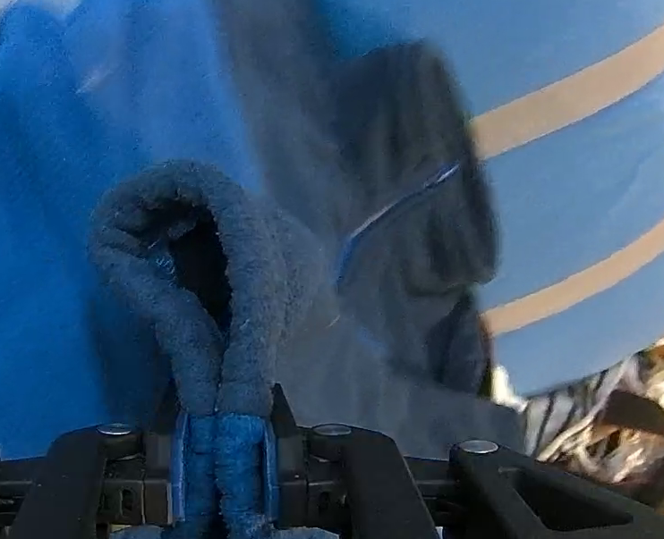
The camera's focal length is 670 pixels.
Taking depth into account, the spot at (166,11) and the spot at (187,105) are 3.6 centimeters apart.
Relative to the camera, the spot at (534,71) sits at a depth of 52.1 centimeters.
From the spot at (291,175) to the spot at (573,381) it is 58.9 centimeters.
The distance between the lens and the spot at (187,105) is 23.5 centimeters.
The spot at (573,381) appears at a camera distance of 78.8 centimeters.
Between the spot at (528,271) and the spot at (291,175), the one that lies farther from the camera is the spot at (528,271).
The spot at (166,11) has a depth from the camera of 22.1 centimeters.
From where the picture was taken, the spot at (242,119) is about 26.5 centimeters away.
